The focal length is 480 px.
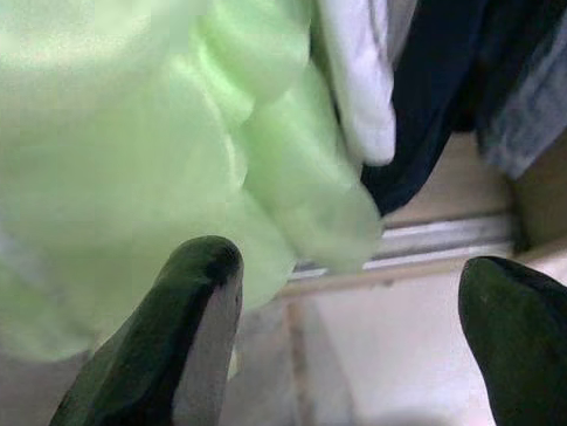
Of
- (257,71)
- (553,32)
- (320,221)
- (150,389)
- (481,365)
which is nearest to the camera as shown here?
(150,389)

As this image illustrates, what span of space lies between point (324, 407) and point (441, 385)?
0.17 m

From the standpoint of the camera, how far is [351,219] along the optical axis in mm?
344

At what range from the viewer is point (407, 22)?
0.27m

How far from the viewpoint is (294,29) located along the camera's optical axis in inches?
8.12

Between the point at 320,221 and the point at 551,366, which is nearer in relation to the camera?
the point at 551,366

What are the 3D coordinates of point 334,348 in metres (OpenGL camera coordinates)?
(0.072, -0.189, -0.655)

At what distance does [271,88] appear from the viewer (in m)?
0.22

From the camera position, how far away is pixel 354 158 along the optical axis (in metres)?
0.29

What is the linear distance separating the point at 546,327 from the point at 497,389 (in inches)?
0.90

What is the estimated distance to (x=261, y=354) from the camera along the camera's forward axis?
650mm

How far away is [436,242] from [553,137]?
1.026ft

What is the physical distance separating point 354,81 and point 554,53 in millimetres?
132

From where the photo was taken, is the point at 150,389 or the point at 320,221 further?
the point at 320,221

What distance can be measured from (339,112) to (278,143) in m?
0.04

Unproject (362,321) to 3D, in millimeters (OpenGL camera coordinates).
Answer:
(114, -154, -667)

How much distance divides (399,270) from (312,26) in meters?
0.48

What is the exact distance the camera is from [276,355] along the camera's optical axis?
0.65 meters

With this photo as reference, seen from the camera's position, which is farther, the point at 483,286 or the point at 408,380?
the point at 408,380

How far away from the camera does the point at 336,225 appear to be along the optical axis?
0.34m

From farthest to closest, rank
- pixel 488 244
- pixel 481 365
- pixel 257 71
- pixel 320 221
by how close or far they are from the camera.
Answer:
pixel 488 244 → pixel 320 221 → pixel 257 71 → pixel 481 365

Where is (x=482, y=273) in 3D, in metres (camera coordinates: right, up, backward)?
(0.040, -0.012, -0.094)

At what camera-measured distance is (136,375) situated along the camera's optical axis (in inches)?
2.38
